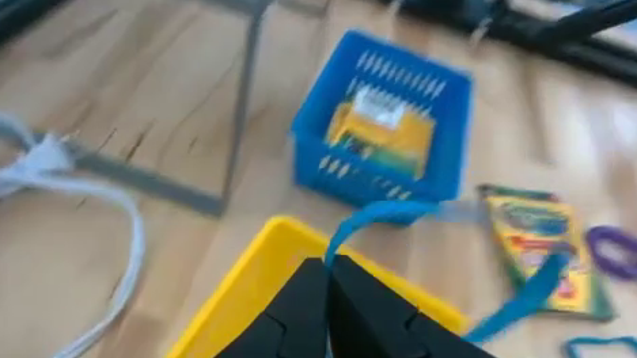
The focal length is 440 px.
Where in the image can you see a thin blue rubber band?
(391, 209)

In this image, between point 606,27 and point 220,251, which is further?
point 606,27

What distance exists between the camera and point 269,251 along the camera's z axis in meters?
0.23

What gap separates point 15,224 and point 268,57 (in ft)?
0.87

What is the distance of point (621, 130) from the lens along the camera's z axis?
19.86 inches

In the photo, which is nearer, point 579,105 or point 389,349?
point 389,349

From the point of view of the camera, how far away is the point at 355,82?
40.1 cm

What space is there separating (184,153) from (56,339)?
0.15 m

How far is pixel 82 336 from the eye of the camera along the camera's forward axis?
0.714 ft

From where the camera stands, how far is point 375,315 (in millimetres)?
73

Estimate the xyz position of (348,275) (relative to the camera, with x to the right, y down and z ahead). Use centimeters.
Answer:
(0.6, 2.0, 9.2)

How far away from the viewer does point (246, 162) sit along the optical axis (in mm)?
331

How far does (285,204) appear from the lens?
314mm

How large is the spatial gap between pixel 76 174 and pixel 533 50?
1.787ft

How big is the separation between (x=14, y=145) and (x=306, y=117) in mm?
198

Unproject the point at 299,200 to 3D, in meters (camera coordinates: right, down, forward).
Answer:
(-0.014, 0.016, 0.320)

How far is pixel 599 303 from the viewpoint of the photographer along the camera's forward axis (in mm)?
315
